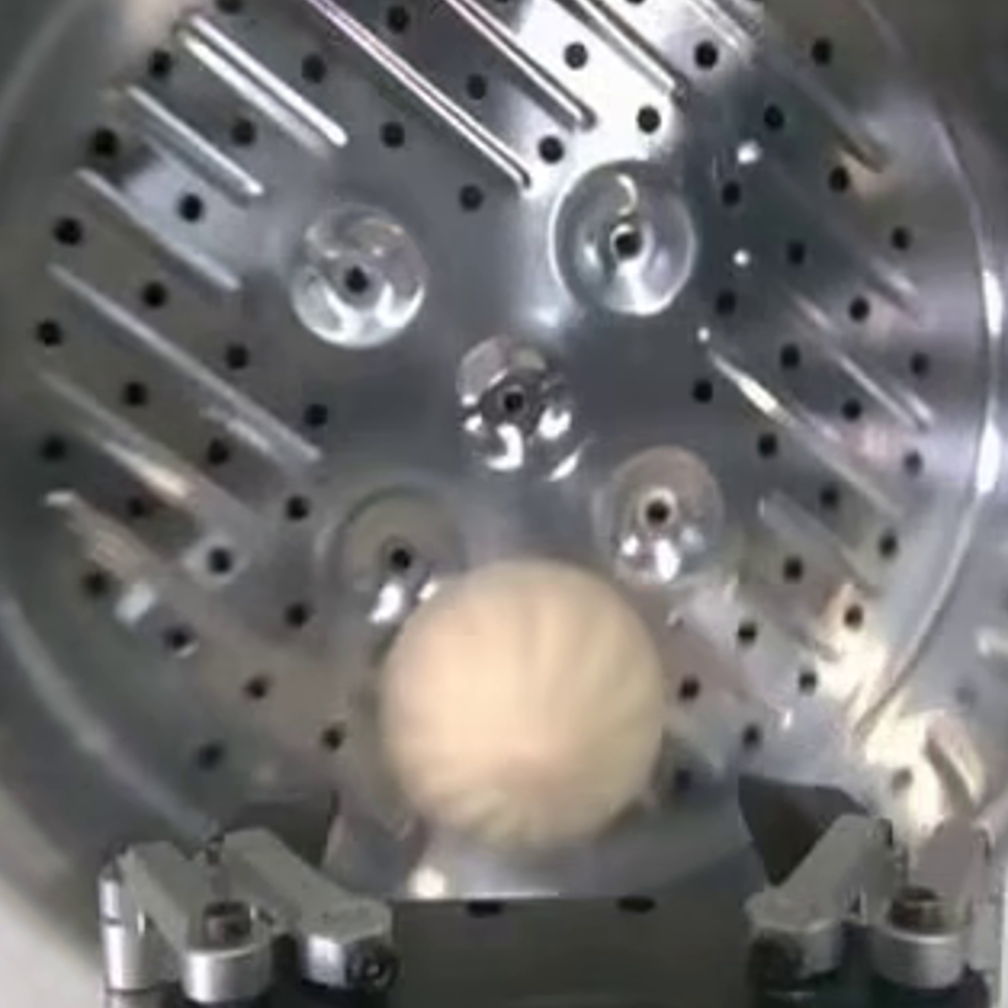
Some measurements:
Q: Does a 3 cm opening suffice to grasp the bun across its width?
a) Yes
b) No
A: b
